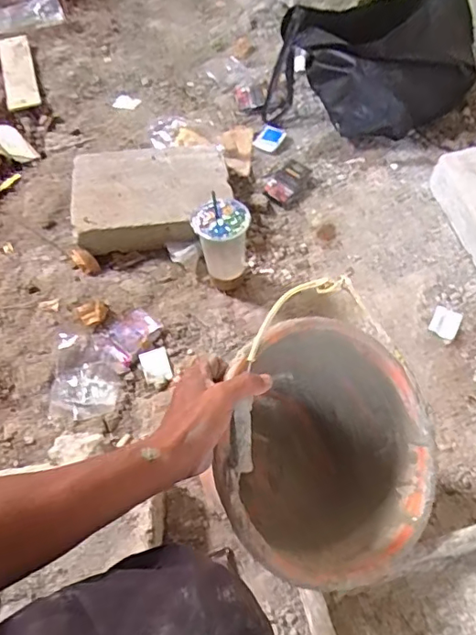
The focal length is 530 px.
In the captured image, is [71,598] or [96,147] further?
[96,147]

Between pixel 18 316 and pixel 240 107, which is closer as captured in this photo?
pixel 18 316

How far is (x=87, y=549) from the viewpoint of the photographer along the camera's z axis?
639 millimetres

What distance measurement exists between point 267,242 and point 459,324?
0.356 metres

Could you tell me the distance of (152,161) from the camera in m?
0.962

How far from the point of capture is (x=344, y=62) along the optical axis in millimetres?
1055

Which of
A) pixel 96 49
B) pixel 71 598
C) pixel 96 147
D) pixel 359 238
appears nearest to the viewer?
pixel 71 598

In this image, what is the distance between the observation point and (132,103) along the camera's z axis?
1.129m

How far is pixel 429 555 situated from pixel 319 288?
33.0cm

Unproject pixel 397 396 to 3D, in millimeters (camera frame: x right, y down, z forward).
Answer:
(188, 93, 628)

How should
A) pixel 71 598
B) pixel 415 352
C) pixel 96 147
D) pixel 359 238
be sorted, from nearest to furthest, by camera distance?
pixel 71 598 < pixel 415 352 < pixel 359 238 < pixel 96 147

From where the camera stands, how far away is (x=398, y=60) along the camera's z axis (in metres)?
1.010

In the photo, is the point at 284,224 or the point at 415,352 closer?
the point at 415,352

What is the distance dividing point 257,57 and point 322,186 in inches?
17.71

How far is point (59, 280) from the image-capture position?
2.992ft

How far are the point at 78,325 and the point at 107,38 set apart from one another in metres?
0.674

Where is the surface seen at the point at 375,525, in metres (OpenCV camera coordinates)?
(0.160, 0.241, 0.614)

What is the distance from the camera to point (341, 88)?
3.390 ft

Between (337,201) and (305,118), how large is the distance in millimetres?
234

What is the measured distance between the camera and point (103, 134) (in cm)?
106.3

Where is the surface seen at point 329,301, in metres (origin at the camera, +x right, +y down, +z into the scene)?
(0.147, -0.026, 0.862)

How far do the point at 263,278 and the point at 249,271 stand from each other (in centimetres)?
2.7

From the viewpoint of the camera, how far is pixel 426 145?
1.049m
